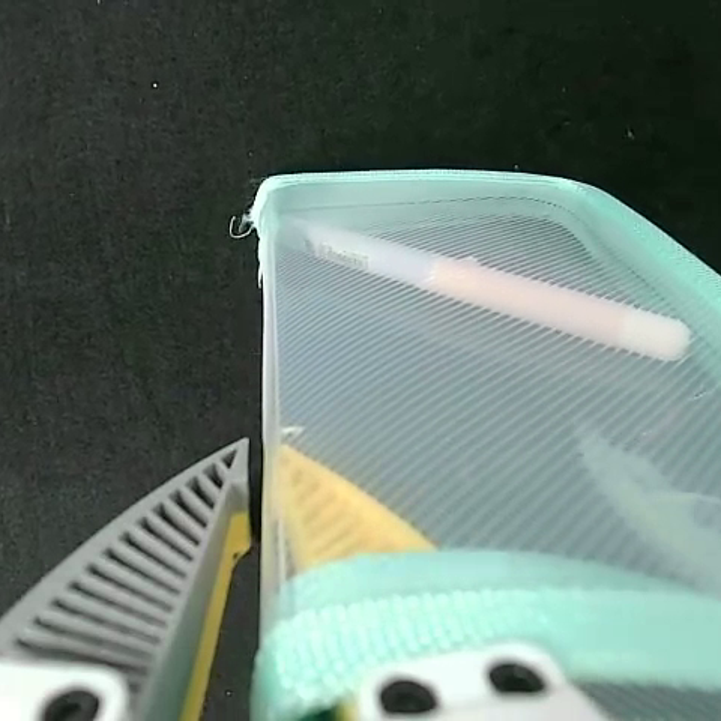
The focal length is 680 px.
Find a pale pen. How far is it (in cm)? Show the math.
Location: (490, 287)
Edge pixels: (308, 233), (688, 346)
Apparent size = sqrt((688 - 308)^2 + (346 - 233)^2) = 396 px
Real size ≈ 10.8 cm
Distance = focal length * real size / apparent size = 680 * 10.8 / 396 = 18.5 cm
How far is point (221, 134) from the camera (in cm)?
24.0
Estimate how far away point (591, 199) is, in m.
0.208
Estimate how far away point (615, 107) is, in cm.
23.6
